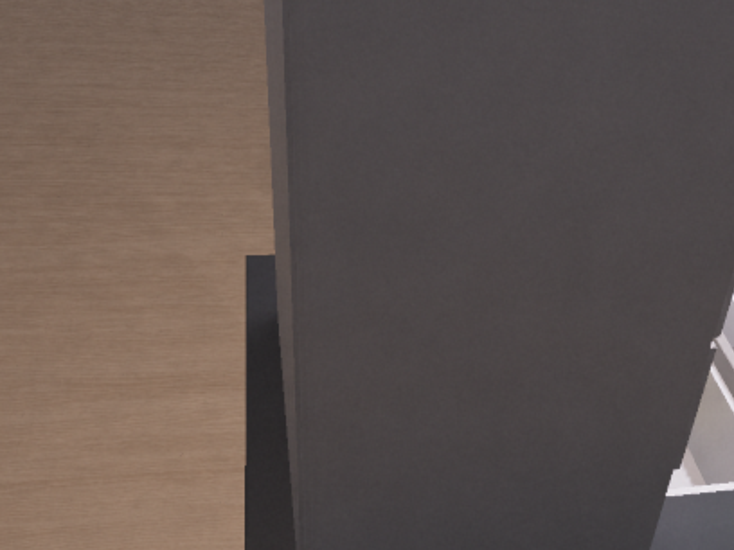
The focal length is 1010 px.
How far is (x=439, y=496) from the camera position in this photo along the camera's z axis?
81.1 centimetres

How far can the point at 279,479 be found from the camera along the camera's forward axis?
104.8 centimetres

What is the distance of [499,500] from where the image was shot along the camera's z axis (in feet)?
2.701

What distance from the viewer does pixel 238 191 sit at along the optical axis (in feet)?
9.685

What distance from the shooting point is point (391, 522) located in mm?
822

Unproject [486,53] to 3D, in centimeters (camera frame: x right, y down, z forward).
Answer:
(7.0, -12.9, 58.8)

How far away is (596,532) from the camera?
0.867m

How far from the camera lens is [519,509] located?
834mm

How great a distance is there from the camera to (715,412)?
1.000 meters

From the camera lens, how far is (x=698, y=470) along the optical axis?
104.5cm
